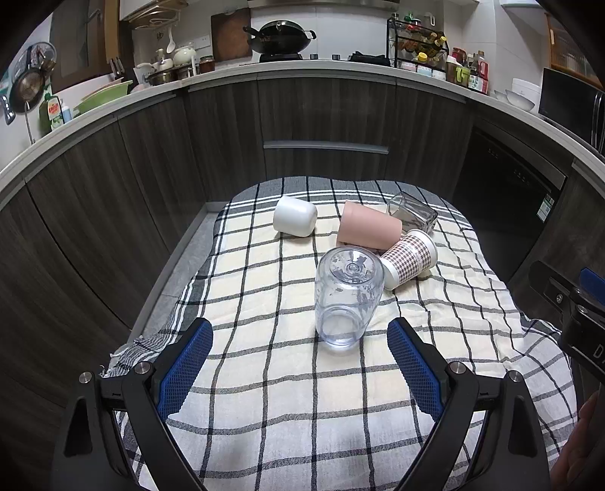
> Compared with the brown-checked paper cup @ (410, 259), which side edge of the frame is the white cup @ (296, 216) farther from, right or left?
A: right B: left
A
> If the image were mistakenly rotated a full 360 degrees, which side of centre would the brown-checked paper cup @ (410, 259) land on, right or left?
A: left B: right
B
